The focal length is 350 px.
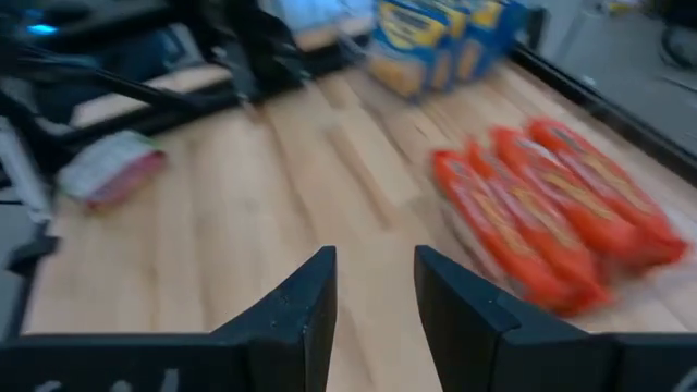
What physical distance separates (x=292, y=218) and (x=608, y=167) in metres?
0.31

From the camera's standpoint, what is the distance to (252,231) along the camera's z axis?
0.42 metres

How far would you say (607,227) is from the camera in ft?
0.78

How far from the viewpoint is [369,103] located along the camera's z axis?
535 millimetres

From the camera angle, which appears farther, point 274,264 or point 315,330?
point 274,264

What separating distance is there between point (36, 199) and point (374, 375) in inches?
19.93

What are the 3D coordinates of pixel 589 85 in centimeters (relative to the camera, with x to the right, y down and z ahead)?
(32.9, -15.2, 47.0)

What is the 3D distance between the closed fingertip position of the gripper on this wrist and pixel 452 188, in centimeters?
18.0

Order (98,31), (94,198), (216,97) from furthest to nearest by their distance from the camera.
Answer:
(98,31) > (216,97) > (94,198)

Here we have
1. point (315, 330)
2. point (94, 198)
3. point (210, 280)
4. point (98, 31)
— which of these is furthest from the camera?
point (98, 31)

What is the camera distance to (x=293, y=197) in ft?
1.45

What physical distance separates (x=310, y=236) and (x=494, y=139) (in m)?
0.22

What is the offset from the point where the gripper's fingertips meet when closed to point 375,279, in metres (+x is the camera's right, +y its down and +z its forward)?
(0.019, 0.064, 0.248)

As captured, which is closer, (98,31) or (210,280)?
(210,280)

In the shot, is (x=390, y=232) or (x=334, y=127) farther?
(x=334, y=127)

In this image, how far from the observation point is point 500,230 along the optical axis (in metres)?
0.24

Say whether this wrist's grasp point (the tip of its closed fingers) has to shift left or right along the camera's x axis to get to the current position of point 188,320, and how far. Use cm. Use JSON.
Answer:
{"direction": "left", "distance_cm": 17.0}

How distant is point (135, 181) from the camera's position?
494 millimetres

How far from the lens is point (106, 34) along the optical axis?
77.2 centimetres

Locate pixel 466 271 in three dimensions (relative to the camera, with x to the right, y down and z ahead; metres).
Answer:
(0.029, 0.018, 0.086)

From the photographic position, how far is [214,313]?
35.8cm

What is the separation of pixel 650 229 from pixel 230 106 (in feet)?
1.82

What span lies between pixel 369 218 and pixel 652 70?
6.391 feet

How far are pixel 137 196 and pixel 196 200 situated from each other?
9.4 cm

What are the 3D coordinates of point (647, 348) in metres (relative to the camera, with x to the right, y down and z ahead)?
(0.030, 0.015, 0.035)

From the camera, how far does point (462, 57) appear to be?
494mm

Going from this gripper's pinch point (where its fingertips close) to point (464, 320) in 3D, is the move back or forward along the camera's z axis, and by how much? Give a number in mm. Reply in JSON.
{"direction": "back", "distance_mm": 37}
